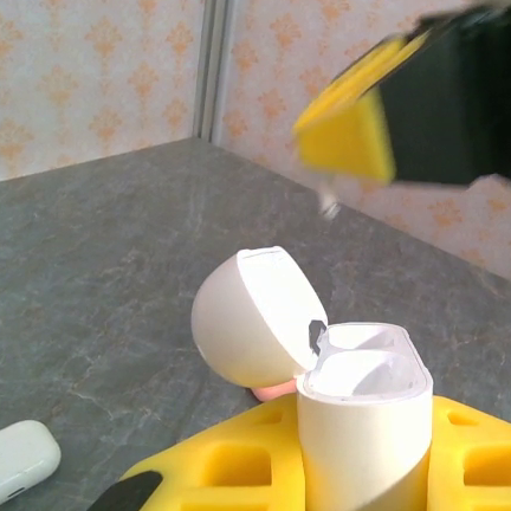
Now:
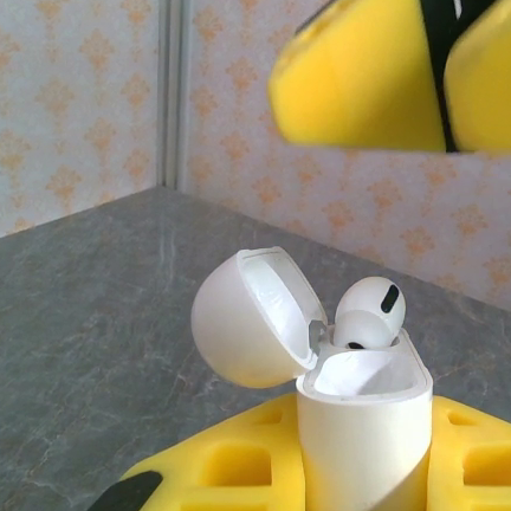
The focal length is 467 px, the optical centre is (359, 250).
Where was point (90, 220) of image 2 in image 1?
[129, 163]
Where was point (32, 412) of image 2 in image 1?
[75, 332]
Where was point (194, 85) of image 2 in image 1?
[237, 39]
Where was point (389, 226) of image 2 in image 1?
[419, 196]
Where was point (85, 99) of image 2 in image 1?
[132, 43]
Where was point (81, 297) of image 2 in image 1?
[119, 234]
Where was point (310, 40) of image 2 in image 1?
moved
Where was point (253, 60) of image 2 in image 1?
[299, 18]
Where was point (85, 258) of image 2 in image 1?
[124, 198]
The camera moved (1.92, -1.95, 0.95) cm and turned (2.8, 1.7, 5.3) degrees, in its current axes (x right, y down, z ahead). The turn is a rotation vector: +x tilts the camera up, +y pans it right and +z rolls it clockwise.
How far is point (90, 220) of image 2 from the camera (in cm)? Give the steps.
In image 1: (129, 163)
Lens distortion: small
Without the rotation = (129, 163) rotated by (-2.8, -1.7, -5.3) degrees = (107, 208)
Shift in x = 107 - 90 = 17 px
Pixels from centre = 107 - 359 = -252 px
Depth = (focal length * move right - pixels from centre * move ahead) / shift = (467 * 1.92 - (-252) * 0.95) / 17 = (896.64 - (-239.4)) / 17 = 1136.04 / 17 = 66.8 cm
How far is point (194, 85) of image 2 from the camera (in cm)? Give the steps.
In image 1: (237, 39)
Lens distortion: small
Without the rotation = (237, 39) rotated by (-2.8, -1.7, -5.3) degrees = (207, 77)
Shift in x = 207 - 194 = 13 px
Pixels from centre = 207 - 359 = -152 px
Depth = (focal length * move right - pixels from centre * move ahead) / shift = (467 * 1.92 - (-152) * 0.95) / 13 = (896.64 - (-144.4)) / 13 = 1041.04 / 13 = 80.1 cm
